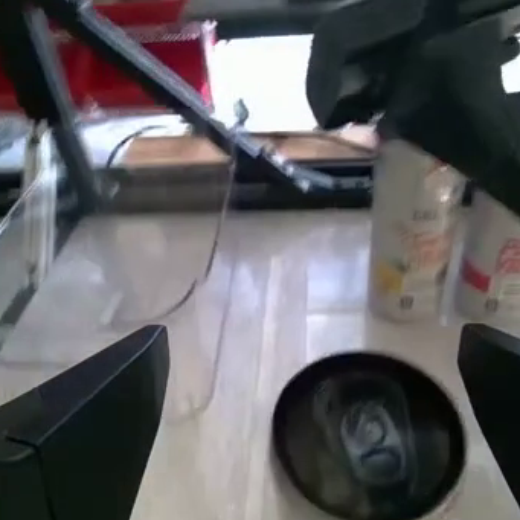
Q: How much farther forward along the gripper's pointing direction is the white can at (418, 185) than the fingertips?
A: 7.6 in.
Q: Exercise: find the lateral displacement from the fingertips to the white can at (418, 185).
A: 3.0 in right.
